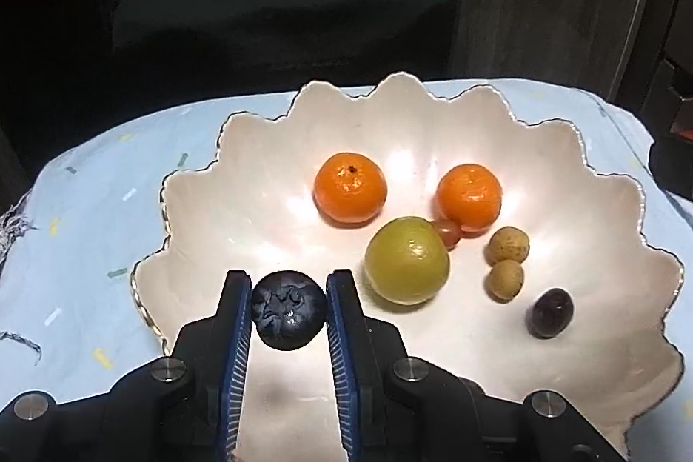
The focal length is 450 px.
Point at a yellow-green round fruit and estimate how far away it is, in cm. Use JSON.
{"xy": [406, 261], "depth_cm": 22.2}
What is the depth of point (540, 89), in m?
0.392
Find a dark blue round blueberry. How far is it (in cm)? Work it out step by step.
Position in the image: (290, 309)
Opposite edges: (289, 270), (289, 350)
Apparent span = 350 − 270 = 80 px
Real span ≈ 2.2 cm
Depth = focal length × real span / apparent span = 450 × 2.2 / 80 = 12.4 cm
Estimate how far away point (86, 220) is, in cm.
31.0
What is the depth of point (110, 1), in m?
0.434
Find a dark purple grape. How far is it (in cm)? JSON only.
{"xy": [551, 313], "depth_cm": 20.9}
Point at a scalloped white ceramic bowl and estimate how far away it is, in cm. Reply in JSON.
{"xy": [575, 169], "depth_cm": 25.1}
